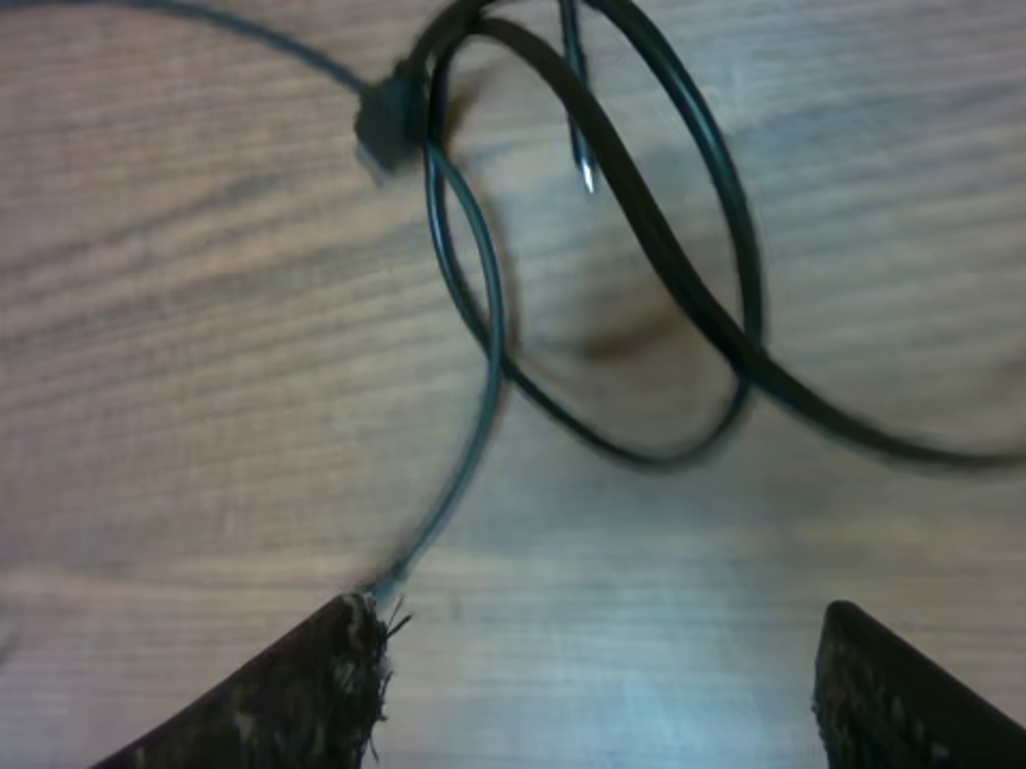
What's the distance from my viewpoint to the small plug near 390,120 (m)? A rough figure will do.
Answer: 0.20
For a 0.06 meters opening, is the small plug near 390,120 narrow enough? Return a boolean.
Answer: true
